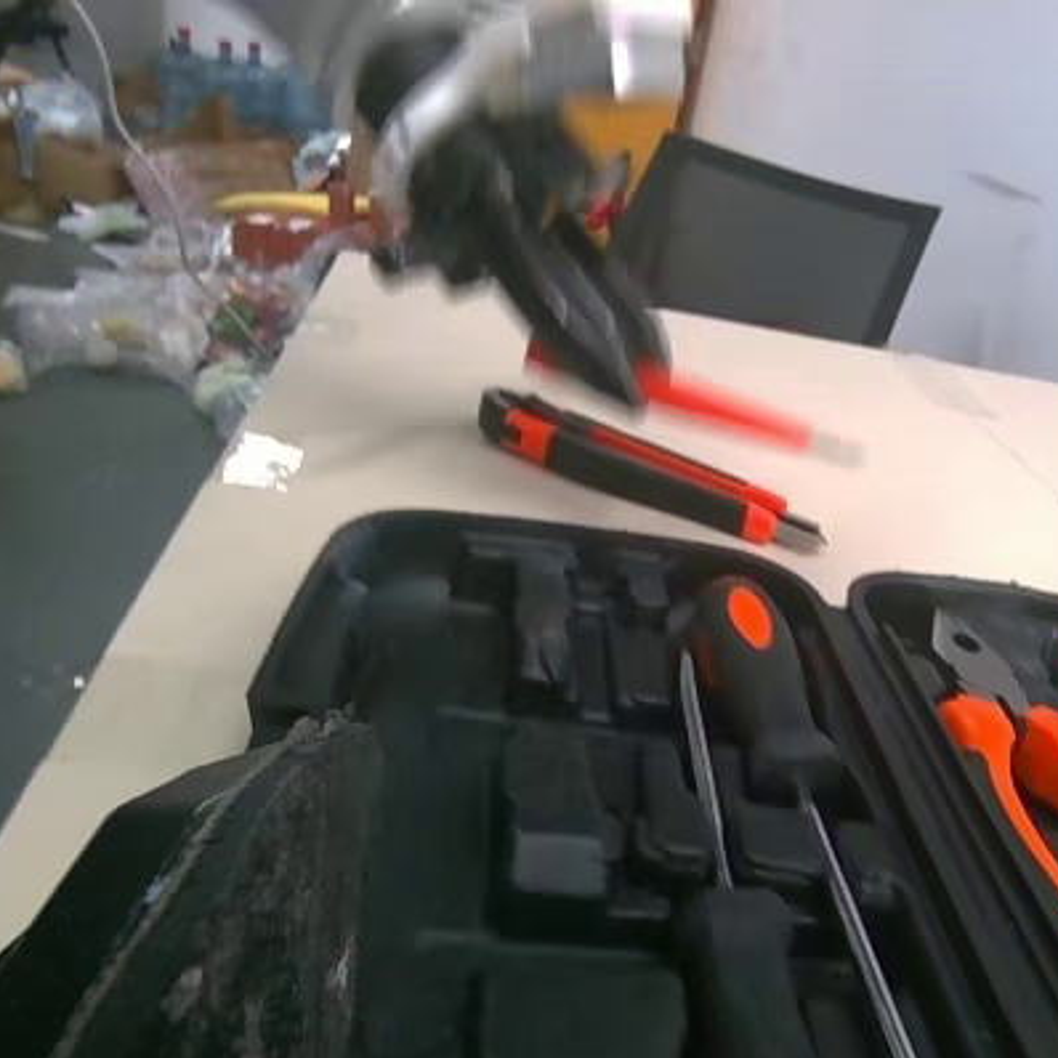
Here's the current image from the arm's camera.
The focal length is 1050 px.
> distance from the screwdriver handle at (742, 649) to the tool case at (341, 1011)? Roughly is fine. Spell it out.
twenty-one centimetres
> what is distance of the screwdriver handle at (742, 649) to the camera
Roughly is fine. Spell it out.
twenty-eight centimetres
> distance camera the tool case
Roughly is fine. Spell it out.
eight centimetres
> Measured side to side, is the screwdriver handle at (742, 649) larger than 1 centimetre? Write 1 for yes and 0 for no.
1
